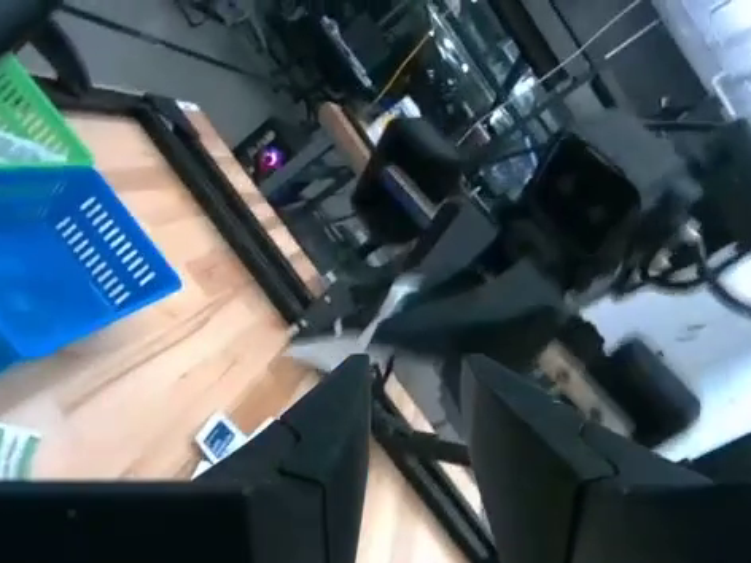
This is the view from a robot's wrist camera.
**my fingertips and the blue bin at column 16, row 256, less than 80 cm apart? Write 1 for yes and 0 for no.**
1

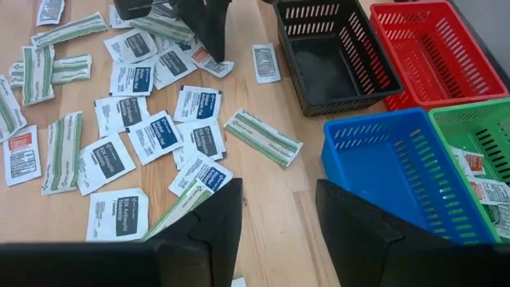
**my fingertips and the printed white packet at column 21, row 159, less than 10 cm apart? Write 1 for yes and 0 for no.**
0

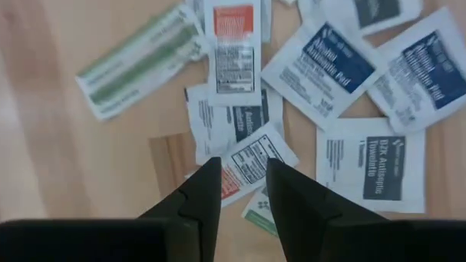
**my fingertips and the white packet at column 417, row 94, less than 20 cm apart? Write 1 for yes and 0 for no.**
1

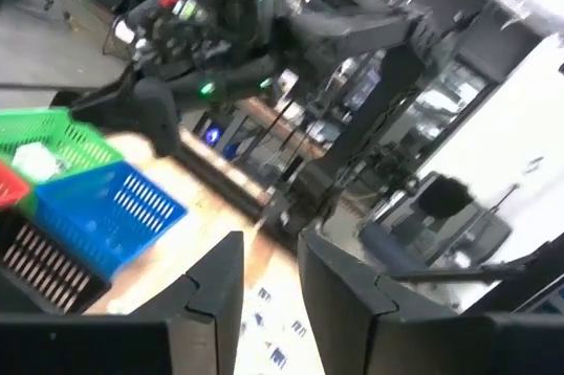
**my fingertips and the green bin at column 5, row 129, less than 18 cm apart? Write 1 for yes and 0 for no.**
0

